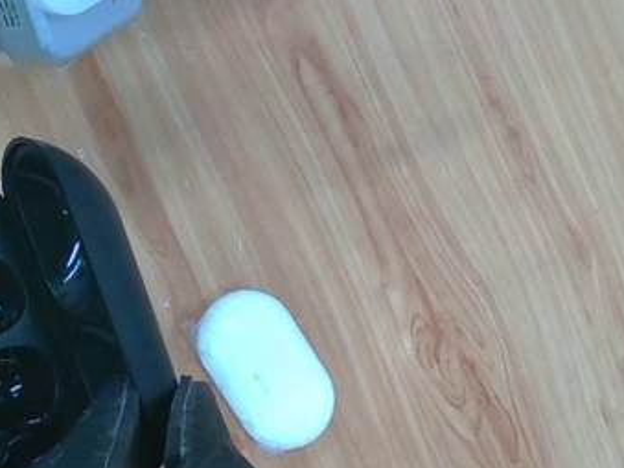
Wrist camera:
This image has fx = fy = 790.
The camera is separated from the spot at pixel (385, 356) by 35 centimetres.
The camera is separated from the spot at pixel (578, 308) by 40 centimetres.
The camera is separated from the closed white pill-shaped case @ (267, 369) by 31 centimetres.
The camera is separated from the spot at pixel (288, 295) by 34 centimetres.
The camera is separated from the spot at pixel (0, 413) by 13 centimetres.
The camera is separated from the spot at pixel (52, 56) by 19 centimetres.
